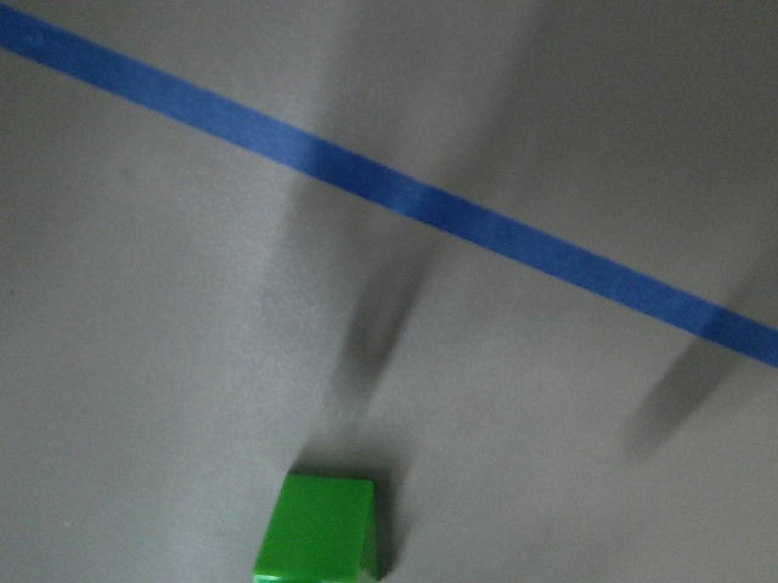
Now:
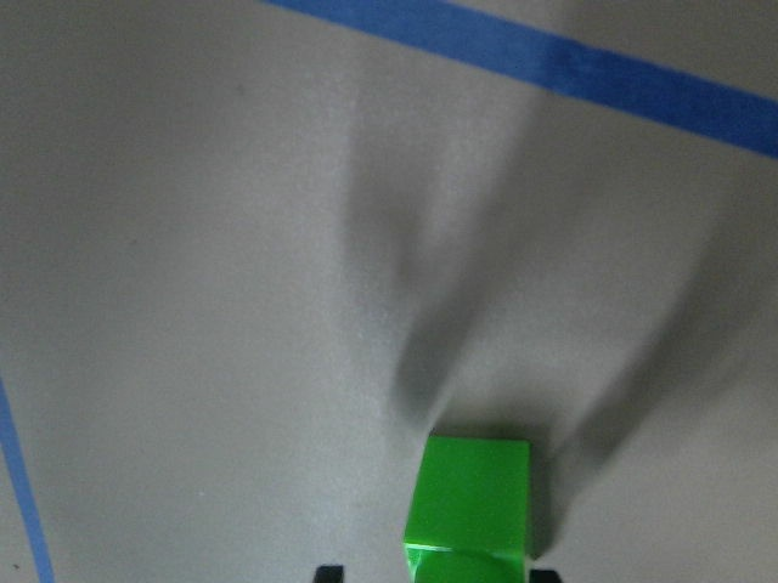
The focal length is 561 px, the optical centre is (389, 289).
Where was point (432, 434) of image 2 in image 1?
[289, 474]
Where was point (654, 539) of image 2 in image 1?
[474, 563]
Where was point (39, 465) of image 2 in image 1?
out of view
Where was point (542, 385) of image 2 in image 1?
[385, 435]
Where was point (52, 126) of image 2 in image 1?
out of view
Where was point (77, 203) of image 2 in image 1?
out of view
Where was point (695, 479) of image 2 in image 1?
[505, 514]
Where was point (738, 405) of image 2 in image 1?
[536, 456]
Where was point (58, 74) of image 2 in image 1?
out of view
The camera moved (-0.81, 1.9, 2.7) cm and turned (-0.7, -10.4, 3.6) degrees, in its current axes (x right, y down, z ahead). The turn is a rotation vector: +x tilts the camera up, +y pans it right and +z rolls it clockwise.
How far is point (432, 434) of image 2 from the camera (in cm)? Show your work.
In image 1: (289, 474)
Lens distortion: small
Corrected for the turn = (289, 474) rotated by (0.7, 10.4, -3.6) degrees = (403, 467)
Parallax in y = 467 - 434 = 33 px
Pixels from centre = 467 - 289 = 178 px
Depth = (focal length * move down - pixels from centre * move ahead) / parallax = (561 * 1.9 - 178 * 2.7) / 33 = (1065.9 - 480.6) / 33 = 585.3 / 33 = 17.7 cm
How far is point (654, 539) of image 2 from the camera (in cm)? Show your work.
In image 1: (474, 563)
Lens distortion: small
Corrected for the turn = (474, 563) rotated by (0.7, 10.4, -3.6) degrees = (599, 558)
Parallax in x = 599 - 654 = -55 px
Pixels from centre = 599 - 389 = 210 px
Depth = (focal length * move right - pixels from centre * move ahead) / parallax = (561 * (-0.81) - 210 * 2.7) / (-55) = (-454.41 - 567) / (-55) = -1021.41 / (-55) = 18.6 cm
